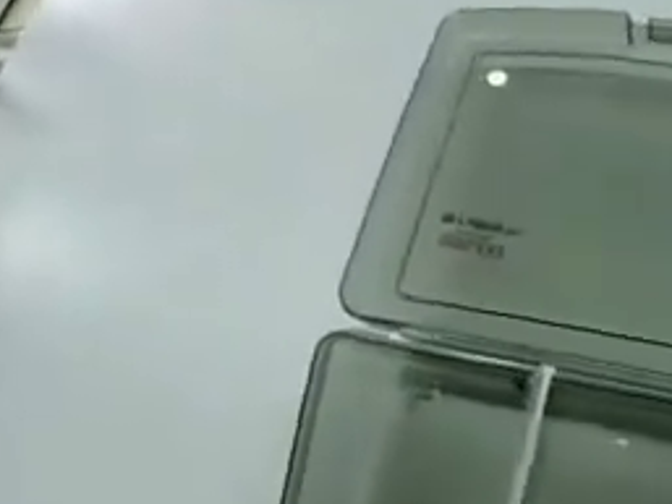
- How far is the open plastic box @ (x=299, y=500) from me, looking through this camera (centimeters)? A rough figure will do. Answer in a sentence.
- The camera sees the open plastic box @ (x=299, y=500) at a depth of 14 cm.
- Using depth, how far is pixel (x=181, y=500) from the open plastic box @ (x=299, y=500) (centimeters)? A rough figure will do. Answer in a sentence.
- Measured in 3D, the distance from pixel (x=181, y=500) to the open plastic box @ (x=299, y=500) is 10 cm.
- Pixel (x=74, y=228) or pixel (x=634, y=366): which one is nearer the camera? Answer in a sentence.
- Measured from the camera, the closer of pixel (x=74, y=228) and pixel (x=634, y=366) is pixel (x=634, y=366).
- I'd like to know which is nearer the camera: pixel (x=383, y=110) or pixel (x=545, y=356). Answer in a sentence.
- Between pixel (x=383, y=110) and pixel (x=545, y=356), the one more in the foreground is pixel (x=545, y=356).
